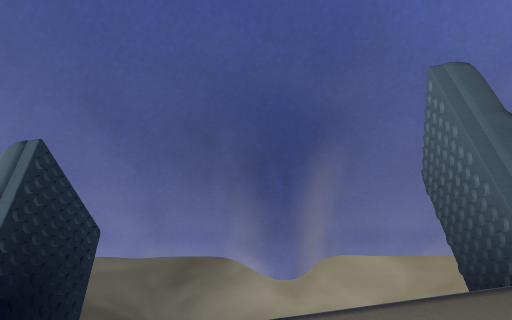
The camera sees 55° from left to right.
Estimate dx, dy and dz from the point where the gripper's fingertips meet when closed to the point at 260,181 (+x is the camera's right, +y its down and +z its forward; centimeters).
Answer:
(0.5, 0.8, 5.7)

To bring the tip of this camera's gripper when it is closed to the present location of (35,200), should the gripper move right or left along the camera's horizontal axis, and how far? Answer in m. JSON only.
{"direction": "left", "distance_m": 0.048}

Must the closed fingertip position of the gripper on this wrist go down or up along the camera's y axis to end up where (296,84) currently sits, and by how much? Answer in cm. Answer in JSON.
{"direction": "up", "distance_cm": 2.5}

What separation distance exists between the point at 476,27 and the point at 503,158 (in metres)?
0.083

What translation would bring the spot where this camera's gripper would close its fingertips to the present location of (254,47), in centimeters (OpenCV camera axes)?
(0.3, -3.6, 2.5)

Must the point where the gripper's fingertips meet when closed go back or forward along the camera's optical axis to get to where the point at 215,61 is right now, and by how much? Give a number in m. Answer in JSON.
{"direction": "forward", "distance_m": 0.028}

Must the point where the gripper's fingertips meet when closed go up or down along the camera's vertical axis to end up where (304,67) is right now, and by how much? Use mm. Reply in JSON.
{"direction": "up", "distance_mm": 30}

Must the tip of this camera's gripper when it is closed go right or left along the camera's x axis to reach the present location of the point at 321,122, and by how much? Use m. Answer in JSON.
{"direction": "right", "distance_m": 0.027}

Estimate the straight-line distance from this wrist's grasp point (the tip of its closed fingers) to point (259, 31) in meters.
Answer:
0.046

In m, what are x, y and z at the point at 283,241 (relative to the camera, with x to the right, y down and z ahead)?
(0.011, 0.034, 0.204)

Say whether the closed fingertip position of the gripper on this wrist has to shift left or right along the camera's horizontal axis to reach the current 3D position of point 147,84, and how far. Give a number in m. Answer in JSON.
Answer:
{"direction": "left", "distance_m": 0.033}

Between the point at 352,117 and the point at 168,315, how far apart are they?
0.154m

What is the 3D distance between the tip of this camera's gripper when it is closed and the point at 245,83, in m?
0.043

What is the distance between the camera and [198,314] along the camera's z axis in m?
0.263

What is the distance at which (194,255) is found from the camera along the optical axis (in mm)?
227

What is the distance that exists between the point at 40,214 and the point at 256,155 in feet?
0.278

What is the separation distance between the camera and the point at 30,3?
0.144m

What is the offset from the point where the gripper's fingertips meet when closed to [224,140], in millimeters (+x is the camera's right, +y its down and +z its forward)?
(-8, -7, 50)

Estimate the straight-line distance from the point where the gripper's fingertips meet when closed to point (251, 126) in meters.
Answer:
0.045

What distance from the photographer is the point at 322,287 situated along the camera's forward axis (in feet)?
0.824
